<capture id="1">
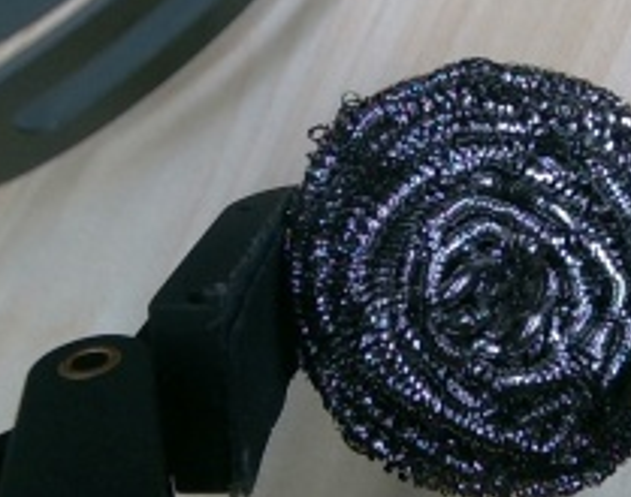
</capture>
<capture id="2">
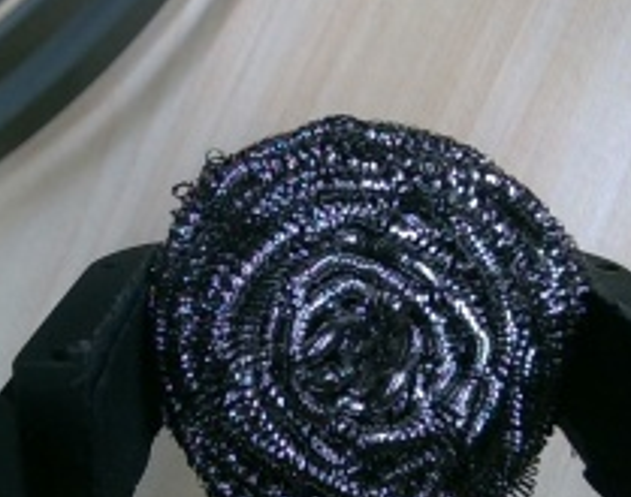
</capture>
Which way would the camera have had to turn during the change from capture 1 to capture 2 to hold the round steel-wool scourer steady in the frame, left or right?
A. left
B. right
A
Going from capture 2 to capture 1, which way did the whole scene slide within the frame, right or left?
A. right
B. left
A
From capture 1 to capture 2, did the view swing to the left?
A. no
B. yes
A
